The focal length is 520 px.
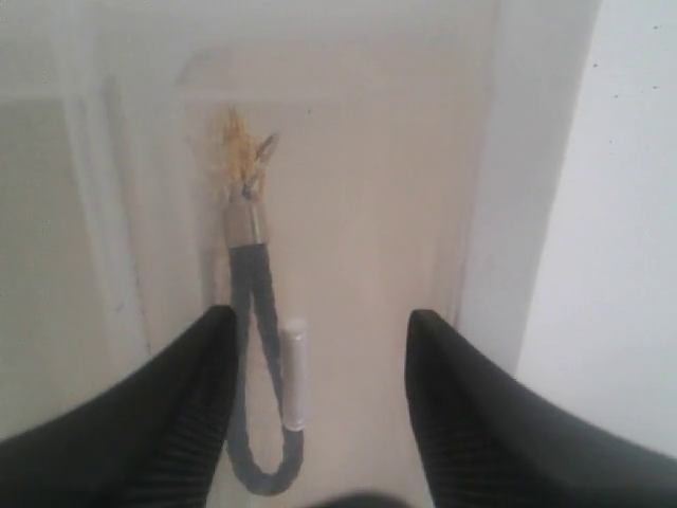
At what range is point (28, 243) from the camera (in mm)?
125

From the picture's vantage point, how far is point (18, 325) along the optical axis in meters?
0.133

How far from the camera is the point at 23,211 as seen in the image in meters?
0.122

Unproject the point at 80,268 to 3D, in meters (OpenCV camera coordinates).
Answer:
(-0.063, 0.009, 0.130)

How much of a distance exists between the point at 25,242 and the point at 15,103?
33 millimetres

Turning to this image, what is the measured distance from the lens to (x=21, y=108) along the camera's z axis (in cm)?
11.4

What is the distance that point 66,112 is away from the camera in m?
0.116

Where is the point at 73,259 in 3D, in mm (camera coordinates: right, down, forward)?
(-64, 7, 129)

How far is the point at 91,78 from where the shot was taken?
0.115m

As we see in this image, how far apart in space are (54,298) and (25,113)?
0.046m

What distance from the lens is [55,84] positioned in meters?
0.114

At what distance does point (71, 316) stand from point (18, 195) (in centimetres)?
3.3

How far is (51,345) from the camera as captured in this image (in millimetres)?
136

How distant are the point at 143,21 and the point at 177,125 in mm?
23

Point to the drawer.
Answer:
(369, 212)
